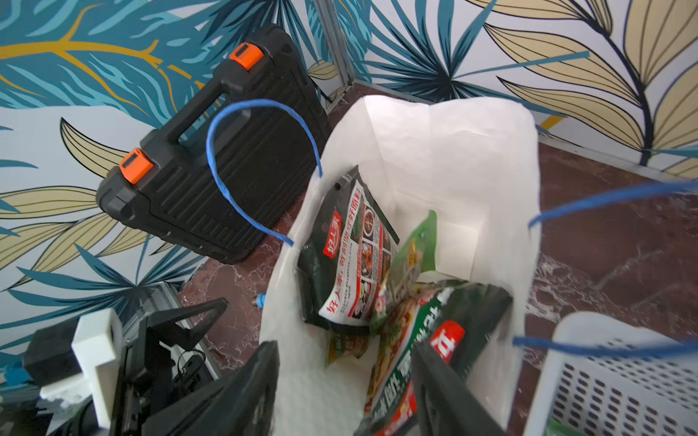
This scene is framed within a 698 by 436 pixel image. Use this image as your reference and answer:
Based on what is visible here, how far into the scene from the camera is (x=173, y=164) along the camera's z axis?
0.355 meters

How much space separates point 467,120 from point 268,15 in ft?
1.633

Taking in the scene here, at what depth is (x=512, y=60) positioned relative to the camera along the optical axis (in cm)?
43.1

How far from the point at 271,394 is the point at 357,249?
0.790ft

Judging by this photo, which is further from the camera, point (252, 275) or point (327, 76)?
point (327, 76)

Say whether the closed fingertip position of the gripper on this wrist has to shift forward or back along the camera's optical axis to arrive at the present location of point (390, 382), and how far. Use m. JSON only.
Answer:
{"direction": "forward", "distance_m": 0.121}

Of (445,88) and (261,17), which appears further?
(445,88)

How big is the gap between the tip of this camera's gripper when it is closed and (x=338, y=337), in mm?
258

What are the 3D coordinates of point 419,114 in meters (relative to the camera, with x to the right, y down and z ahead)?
(0.081, -0.099, 0.259)

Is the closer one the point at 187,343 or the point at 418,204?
the point at 187,343

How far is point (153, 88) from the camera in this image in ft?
1.419

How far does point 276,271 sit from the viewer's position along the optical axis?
0.227m

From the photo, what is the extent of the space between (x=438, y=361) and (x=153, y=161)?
1.368ft

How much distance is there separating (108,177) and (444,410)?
0.472 meters

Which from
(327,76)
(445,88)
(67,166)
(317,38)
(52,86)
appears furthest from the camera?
(327,76)

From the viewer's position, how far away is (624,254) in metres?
0.365

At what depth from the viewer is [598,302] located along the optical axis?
352 millimetres

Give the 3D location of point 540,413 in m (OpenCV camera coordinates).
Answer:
(0.202, 0.190, 0.251)

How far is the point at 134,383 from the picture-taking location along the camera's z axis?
0.231m

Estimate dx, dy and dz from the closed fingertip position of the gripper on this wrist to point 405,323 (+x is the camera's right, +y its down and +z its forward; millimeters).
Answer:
(63, 53, 155)

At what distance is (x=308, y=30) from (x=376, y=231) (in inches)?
20.54

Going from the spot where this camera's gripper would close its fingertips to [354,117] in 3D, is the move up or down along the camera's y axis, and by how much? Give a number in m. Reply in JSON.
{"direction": "up", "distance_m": 0.153}

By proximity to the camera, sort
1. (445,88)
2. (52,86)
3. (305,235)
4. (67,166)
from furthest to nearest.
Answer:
(445,88) > (67,166) > (52,86) > (305,235)

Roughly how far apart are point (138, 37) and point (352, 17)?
17.04 inches

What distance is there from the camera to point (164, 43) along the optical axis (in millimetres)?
416

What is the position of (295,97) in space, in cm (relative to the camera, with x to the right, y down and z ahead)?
(-8.5, -19.8, 44.3)

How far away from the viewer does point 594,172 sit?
0.422m
